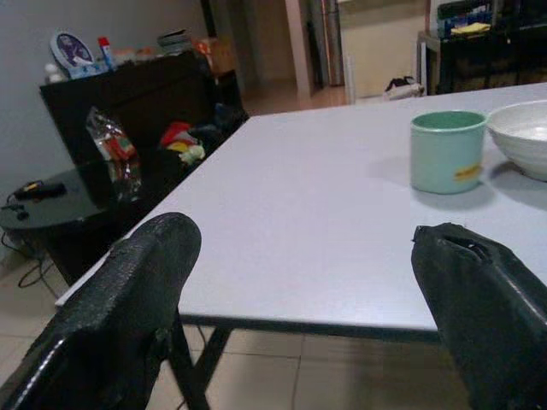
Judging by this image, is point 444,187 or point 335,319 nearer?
point 335,319

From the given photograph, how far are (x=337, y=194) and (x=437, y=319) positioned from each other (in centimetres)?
38.2

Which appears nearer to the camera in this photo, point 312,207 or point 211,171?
point 312,207

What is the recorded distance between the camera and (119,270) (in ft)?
0.22

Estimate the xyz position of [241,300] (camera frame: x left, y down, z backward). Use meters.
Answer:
(0.032, 0.088, -0.324)

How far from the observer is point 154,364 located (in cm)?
7.1

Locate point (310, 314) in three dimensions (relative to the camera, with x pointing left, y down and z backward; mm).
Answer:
(-29, 92, -293)

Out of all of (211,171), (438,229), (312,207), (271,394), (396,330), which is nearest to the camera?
(438,229)

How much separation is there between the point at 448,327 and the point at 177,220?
7.3 cm

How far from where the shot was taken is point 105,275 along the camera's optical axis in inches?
2.61

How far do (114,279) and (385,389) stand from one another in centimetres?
92.2

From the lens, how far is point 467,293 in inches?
2.94

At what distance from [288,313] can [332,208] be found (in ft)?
0.57

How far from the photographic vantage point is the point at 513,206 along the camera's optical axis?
37.1cm

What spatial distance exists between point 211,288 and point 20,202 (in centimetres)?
129.5

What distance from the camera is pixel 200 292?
1.118ft

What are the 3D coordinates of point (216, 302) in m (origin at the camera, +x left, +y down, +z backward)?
(0.055, 0.091, -0.325)

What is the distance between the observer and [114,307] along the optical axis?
0.197 ft

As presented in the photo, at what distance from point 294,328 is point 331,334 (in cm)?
3.1

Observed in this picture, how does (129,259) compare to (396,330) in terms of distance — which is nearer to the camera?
(129,259)

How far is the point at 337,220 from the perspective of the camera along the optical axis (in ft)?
1.35

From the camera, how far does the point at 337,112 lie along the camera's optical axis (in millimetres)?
846

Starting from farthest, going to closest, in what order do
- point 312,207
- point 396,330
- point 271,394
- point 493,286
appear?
point 271,394 > point 312,207 > point 396,330 > point 493,286
